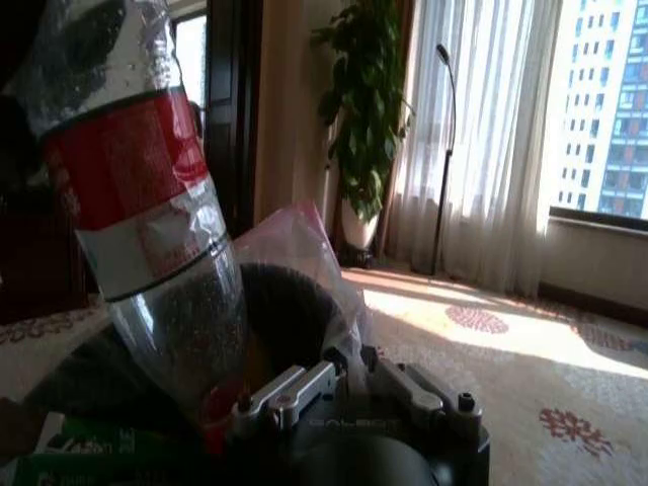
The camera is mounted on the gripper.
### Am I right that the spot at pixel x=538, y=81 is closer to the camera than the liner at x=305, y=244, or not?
Nope.

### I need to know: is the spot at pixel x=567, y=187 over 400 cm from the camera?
Nope.

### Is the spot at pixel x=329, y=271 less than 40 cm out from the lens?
Yep.

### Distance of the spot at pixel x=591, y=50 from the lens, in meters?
Around 2.373 m.

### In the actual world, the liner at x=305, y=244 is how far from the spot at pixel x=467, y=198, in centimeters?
Around 282.2 cm.

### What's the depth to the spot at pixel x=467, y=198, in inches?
Around 109.5 in.

